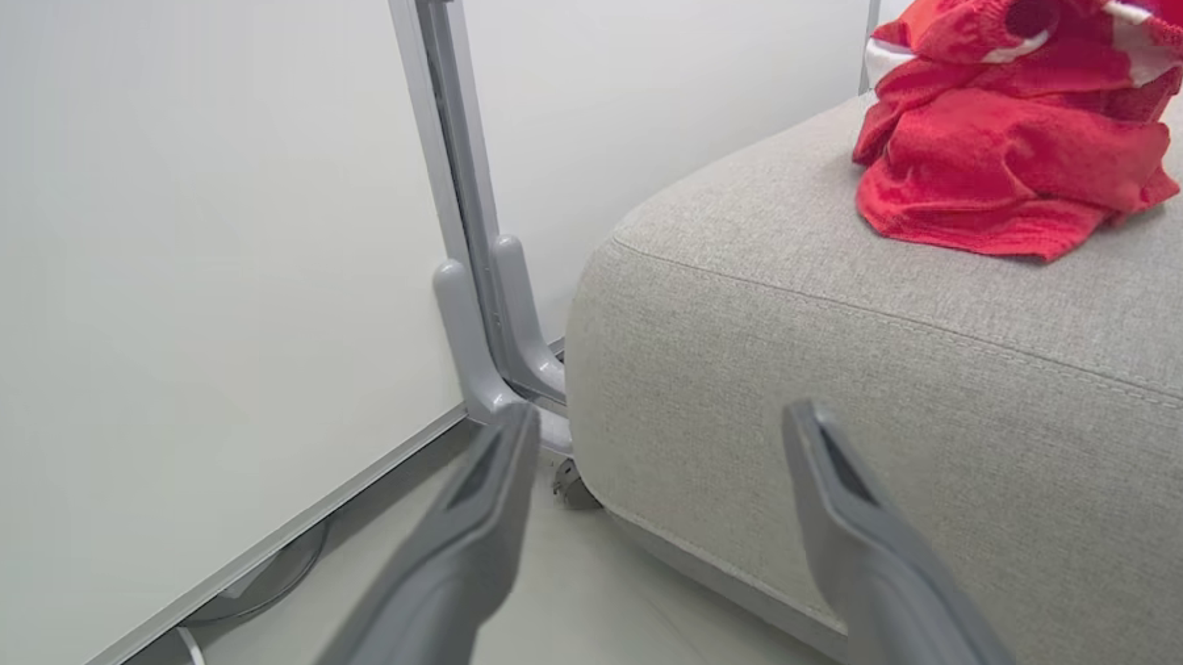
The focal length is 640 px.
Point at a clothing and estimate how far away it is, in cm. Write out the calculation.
Pixel: (1032, 59)
Edges: (868, 64), (1166, 104)
Size in the image = sqrt((1166 - 868)^2 + (104 - 64)^2) = 301 px
Real size: about 16.1 cm
Depth = focal length * real size / size in the image = 640 * 16.1 / 301 = 34.2 cm
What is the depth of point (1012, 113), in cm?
31.5
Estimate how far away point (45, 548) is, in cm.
42.0
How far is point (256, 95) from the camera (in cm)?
45.6
